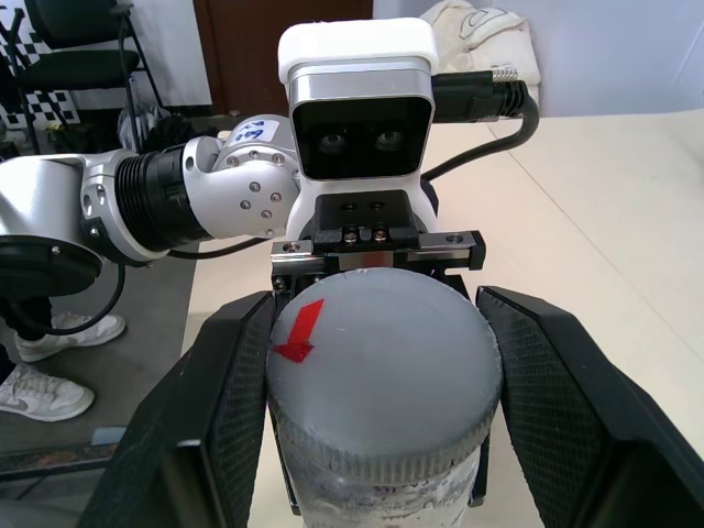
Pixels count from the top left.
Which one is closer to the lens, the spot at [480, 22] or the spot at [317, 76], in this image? The spot at [317, 76] is nearer the lens.
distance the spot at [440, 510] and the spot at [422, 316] Best guess: 3.8 cm.
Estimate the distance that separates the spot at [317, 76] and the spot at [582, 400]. Roughly 9.8 cm in a straight line.
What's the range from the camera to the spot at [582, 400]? Approximately 6.1 cm.
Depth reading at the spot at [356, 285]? The depth is 9.9 cm.
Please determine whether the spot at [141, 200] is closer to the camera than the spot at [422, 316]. No
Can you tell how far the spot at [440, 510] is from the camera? About 8.5 cm from the camera.
